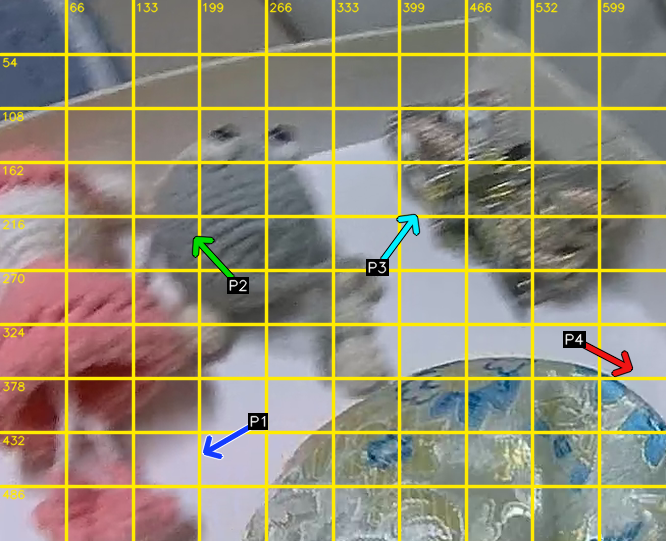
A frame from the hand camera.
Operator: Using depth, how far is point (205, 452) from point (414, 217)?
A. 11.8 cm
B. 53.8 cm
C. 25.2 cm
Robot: A
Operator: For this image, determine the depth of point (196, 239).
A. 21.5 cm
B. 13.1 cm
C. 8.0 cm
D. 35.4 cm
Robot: A
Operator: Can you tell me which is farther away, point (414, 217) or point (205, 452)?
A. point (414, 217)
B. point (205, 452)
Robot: A
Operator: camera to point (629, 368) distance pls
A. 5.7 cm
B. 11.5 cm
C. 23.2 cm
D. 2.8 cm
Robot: C
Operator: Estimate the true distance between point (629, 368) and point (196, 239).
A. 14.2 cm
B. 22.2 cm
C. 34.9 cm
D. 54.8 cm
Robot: A
